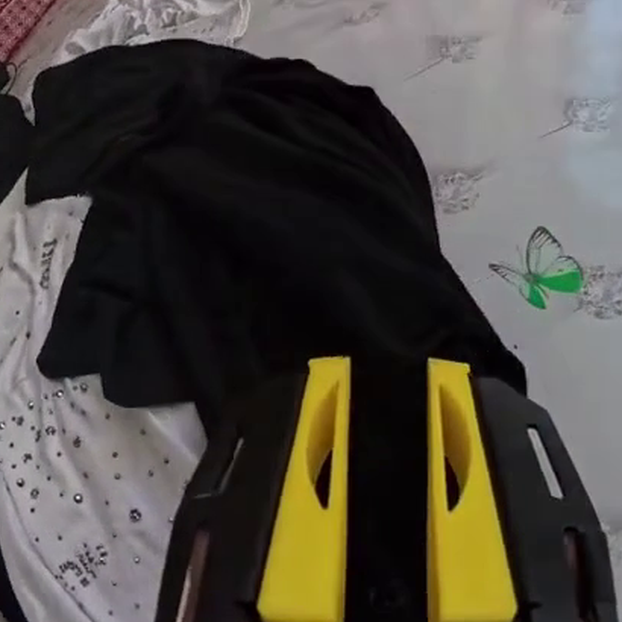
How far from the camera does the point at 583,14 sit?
271 mm

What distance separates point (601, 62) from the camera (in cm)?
25.0

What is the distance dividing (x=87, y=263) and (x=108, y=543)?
163mm

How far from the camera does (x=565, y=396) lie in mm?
193

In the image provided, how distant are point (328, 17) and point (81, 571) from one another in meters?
0.487

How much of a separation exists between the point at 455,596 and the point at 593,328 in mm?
198

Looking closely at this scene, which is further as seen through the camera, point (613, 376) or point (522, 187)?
point (522, 187)

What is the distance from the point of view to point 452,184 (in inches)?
10.34

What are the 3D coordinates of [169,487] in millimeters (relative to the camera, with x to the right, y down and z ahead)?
(-73, 84, 195)

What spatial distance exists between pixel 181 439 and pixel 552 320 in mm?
207

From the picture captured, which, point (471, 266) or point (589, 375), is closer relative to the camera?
point (589, 375)

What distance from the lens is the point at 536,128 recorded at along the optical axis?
253 mm

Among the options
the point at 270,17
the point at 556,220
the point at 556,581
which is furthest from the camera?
the point at 270,17

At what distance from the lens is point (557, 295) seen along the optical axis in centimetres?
21.3

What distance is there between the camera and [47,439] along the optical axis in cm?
22.7

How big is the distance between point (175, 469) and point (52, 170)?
274 mm

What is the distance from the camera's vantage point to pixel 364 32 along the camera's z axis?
35.0 centimetres

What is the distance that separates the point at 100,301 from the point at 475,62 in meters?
0.313

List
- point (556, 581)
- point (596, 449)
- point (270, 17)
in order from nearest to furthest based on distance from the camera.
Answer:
point (556, 581)
point (596, 449)
point (270, 17)

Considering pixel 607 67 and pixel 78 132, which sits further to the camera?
pixel 78 132

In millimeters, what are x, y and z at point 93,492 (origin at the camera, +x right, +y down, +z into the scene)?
(-122, 92, 206)

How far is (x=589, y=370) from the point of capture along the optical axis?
7.56 inches

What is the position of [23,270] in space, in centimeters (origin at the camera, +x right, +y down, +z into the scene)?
(-22.3, -3.6, 29.6)
